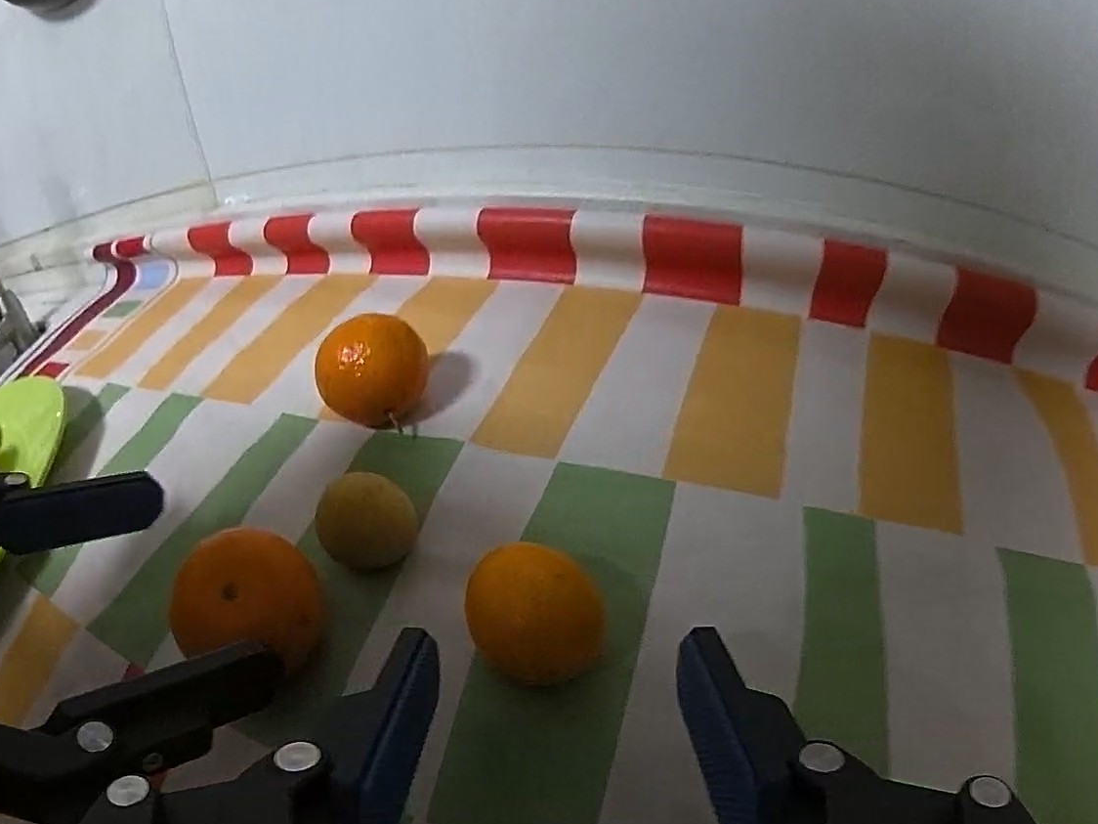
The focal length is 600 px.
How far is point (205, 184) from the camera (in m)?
0.31
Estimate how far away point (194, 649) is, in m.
0.12
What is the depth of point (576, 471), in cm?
18.9
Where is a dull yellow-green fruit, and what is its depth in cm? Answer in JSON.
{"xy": [366, 521], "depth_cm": 15.8}
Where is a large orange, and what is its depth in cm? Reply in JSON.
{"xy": [247, 594], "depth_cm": 12.7}
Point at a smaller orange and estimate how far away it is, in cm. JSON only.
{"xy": [535, 614], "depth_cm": 12.7}
